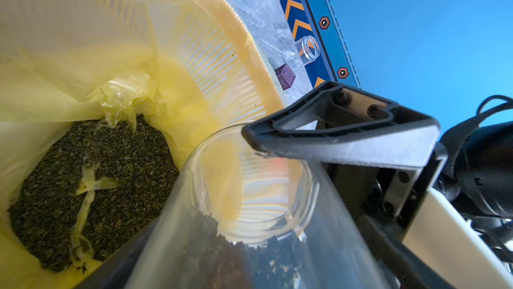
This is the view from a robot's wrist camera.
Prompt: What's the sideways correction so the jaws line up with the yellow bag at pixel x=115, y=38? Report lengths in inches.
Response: 5.1in to the left

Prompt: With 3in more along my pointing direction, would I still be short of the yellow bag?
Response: yes

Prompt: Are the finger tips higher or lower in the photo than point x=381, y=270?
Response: higher

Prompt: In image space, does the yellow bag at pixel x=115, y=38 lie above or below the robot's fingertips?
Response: above

